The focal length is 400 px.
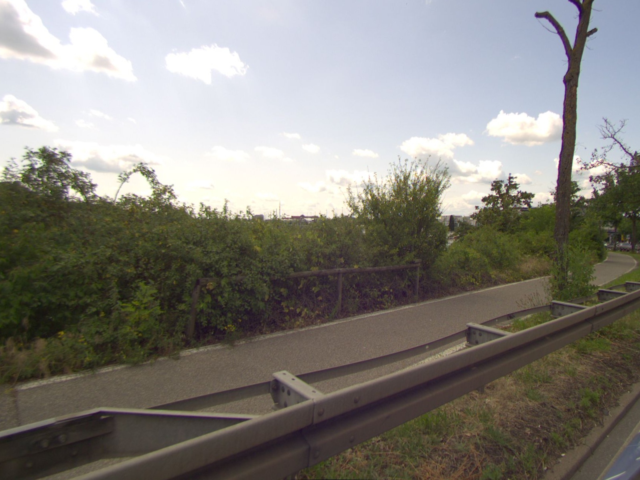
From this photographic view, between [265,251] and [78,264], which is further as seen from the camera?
[265,251]

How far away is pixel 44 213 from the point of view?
4618mm

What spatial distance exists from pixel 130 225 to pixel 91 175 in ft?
4.31

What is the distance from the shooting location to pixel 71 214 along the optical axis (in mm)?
5135

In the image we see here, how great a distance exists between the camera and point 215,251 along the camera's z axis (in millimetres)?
4652

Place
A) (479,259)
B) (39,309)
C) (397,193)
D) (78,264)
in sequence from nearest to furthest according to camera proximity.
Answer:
(78,264), (39,309), (397,193), (479,259)

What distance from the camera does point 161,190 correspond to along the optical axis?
6.24 meters

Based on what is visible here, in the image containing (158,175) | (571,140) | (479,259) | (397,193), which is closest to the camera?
(571,140)

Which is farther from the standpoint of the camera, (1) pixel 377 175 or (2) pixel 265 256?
(1) pixel 377 175

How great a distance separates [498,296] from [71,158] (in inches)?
335

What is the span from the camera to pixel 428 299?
8.15 meters

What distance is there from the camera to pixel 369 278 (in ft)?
27.4

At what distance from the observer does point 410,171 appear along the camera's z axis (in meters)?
8.31

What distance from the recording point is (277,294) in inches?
273

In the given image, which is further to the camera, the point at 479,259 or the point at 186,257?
the point at 479,259

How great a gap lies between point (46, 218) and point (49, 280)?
128cm

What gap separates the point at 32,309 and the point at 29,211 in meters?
1.29

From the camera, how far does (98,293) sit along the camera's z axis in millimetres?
4276

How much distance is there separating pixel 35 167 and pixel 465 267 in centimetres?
972

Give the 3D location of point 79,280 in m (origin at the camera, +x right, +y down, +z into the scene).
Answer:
(-2.58, 0.42, 4.37)

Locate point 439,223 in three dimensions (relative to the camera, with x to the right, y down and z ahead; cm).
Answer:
(269, -34, 876)

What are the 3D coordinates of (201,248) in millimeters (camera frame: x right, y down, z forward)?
(-1403, 93, 4764)

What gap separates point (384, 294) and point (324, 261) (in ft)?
5.33
